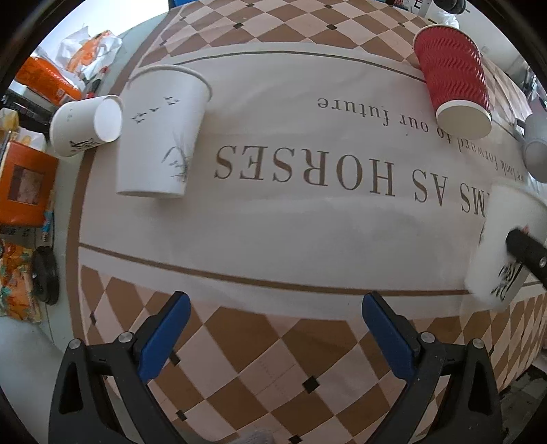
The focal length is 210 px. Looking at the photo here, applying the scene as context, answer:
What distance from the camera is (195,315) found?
0.148 m

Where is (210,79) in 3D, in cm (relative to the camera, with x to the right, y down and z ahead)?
(-6.5, -15.5, 16.5)

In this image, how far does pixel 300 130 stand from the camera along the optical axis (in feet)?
0.501

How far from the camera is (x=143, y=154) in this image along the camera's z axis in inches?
4.14

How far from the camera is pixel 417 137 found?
0.144 m

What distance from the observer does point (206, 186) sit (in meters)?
0.155

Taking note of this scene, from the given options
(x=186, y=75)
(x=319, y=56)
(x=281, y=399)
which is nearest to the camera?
(x=186, y=75)

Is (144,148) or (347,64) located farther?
(347,64)

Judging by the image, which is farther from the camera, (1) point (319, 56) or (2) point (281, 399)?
(1) point (319, 56)

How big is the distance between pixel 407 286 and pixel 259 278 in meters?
0.115

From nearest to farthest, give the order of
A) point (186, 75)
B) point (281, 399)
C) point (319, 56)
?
point (186, 75) < point (281, 399) < point (319, 56)

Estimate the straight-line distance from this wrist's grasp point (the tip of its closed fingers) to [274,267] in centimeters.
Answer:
1.8

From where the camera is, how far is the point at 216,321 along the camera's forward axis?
0.147 meters

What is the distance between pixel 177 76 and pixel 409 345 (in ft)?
0.633

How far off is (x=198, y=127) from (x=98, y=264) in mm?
172

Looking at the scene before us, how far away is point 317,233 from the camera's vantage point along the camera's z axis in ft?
0.478

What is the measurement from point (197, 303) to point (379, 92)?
0.817ft

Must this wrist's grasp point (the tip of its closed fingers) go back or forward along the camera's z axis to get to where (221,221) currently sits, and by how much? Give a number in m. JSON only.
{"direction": "forward", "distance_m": 0.021}

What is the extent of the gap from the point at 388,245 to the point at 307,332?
88 mm

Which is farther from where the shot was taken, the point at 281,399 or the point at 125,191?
the point at 281,399

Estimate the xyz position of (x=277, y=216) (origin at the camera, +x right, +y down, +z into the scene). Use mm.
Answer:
(1, -11, 149)

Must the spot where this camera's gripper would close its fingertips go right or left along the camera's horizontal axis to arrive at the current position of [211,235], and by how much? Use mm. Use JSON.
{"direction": "left", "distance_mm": 47}

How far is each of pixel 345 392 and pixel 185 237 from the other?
0.614 feet

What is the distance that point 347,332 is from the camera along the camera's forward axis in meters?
0.138

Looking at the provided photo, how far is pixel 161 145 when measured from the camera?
10.9 cm

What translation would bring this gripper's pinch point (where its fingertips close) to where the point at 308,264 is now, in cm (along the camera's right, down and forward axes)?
(2.4, -1.2, 1.4)

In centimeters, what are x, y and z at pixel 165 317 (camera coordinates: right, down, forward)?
(-5.1, 4.0, 8.2)
